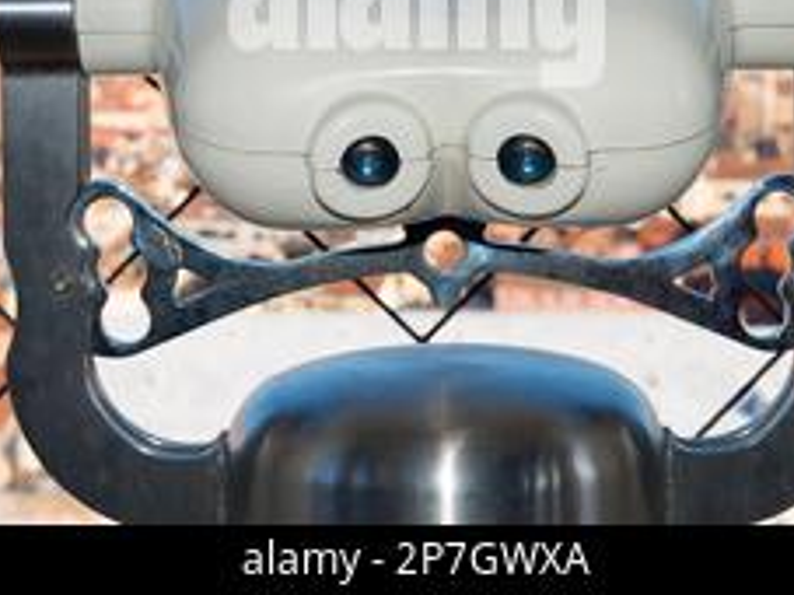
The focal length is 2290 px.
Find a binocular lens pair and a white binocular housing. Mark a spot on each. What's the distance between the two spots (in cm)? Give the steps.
Binocular lens pair: at (508, 162), depth: about 96.7 cm
White binocular housing: at (445, 22), depth: about 96.6 cm
Gap across the image: about 6.5 cm
Depth gap = 96.7 - 96.6 = 0.1 cm
Total distance = sqrt(gap across the image^2 + depth gap^2) = sqrt(6.5^2 + 0.1^2) = 6.5 cm
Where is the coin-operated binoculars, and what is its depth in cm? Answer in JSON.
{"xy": [431, 141], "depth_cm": 97.0}
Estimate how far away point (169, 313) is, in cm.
107.4
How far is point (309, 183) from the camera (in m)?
0.974
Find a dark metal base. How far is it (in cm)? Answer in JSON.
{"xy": [445, 442], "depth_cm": 98.8}
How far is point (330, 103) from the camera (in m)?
0.962
